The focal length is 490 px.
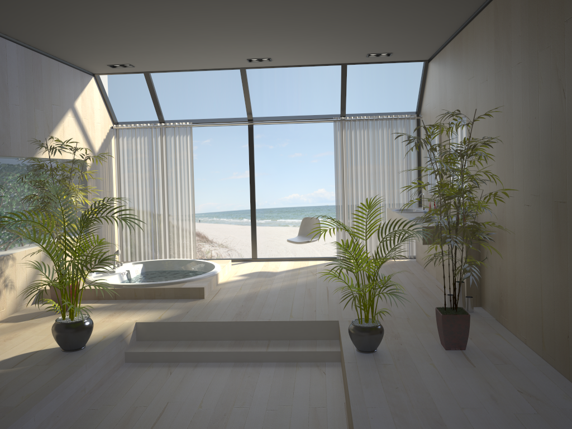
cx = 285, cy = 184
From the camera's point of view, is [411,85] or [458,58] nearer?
[458,58]

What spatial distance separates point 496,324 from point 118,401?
305 cm

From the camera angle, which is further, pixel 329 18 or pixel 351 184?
pixel 351 184

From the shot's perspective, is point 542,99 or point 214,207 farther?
point 214,207

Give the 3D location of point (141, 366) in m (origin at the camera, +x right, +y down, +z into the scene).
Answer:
(-1.21, 1.52, 4.13)

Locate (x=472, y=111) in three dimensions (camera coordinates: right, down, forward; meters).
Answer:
(1.80, -0.70, 4.76)

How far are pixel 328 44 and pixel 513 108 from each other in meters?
2.41

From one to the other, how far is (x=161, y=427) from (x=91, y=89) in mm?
4974

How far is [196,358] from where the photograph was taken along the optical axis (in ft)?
13.7

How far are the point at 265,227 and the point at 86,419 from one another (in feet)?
47.4

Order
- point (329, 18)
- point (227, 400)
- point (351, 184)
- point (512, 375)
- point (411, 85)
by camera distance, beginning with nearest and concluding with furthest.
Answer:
point (512, 375)
point (227, 400)
point (329, 18)
point (351, 184)
point (411, 85)

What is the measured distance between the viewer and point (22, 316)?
4.78 m

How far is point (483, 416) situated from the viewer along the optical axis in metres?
2.61

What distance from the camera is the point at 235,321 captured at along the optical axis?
4.43 meters

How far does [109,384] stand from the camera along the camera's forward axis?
3.78 meters

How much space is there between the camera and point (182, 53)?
19.2ft

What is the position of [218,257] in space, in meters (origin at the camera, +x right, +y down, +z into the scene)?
(-2.39, 2.55, 17.45)

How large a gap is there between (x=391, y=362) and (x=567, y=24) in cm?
241

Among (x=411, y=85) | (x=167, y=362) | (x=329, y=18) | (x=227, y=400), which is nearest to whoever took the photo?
(x=227, y=400)

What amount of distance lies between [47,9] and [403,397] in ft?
13.3

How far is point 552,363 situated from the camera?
10.7ft

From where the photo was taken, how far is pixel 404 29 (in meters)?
5.07

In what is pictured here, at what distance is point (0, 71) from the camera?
482cm
